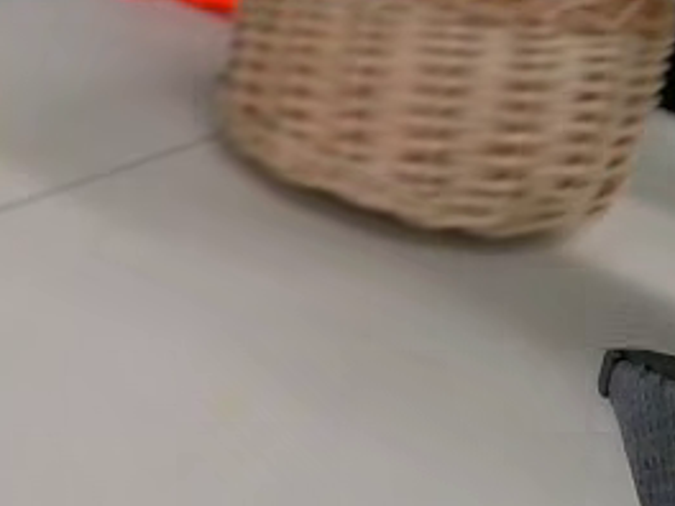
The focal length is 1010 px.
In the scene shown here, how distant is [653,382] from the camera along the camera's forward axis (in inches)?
3.94

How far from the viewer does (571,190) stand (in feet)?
1.483

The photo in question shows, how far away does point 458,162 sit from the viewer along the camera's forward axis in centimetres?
42.7

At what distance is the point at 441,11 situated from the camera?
40.8 cm

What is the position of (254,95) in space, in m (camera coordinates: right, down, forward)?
(-0.038, -0.071, 0.459)

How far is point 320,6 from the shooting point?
1.398ft

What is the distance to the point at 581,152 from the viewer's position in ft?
1.453

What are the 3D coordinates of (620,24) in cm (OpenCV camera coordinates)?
(11.0, -9.0, 42.7)

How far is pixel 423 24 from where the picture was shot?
41.1 cm

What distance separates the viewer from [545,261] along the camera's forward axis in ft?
1.576

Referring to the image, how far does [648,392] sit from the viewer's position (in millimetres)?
101

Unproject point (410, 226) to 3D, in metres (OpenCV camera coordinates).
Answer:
(0.032, -0.012, 0.483)
